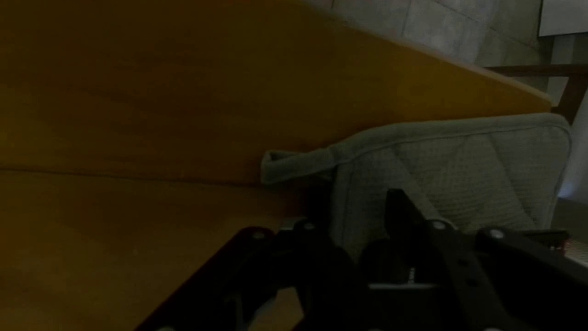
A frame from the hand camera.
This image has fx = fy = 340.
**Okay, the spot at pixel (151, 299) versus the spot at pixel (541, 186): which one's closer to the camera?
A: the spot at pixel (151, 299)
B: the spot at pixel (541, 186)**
A: the spot at pixel (151, 299)

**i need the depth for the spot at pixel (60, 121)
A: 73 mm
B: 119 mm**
B: 119 mm

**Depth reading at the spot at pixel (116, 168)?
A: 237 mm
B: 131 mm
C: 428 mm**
B: 131 mm

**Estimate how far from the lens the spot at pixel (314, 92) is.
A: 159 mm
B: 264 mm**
A: 159 mm

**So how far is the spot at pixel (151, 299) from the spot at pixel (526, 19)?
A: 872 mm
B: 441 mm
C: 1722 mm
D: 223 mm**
C: 1722 mm

